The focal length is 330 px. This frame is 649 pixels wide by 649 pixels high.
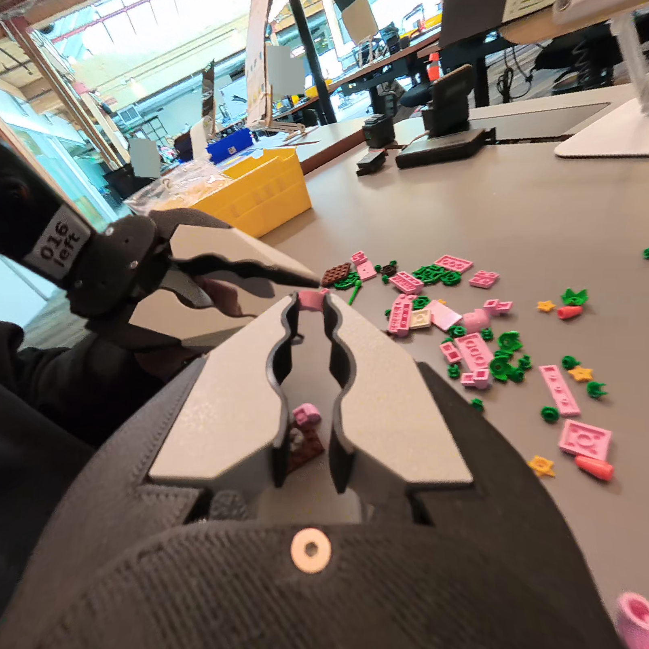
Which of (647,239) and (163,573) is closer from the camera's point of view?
(163,573)

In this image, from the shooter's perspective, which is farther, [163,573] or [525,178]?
[525,178]

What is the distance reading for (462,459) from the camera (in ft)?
0.225

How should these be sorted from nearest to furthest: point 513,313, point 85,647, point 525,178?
point 85,647
point 513,313
point 525,178

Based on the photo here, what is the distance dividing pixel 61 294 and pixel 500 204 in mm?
5447

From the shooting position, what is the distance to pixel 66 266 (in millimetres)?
199

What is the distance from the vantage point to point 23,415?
27.3 cm

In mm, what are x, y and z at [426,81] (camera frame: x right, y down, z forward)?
(843, -2016, 2751)

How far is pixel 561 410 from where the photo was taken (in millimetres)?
169

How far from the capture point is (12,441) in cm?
25.0

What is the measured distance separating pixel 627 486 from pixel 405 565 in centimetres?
15.0

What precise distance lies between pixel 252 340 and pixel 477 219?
330 mm

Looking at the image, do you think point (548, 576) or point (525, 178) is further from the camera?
point (525, 178)

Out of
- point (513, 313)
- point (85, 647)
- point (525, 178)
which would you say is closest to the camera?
point (85, 647)

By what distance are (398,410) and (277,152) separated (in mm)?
662

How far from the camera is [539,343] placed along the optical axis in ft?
0.684

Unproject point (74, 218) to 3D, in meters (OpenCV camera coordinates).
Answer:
(-0.152, -0.064, 0.193)

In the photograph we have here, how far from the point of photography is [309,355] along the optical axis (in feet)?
0.927

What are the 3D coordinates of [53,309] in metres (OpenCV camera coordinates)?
(-3.375, -0.188, 3.939)

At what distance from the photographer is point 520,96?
2.573 meters

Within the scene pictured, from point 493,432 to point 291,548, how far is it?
0.167 feet

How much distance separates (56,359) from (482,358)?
0.414 m

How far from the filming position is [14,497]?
214mm
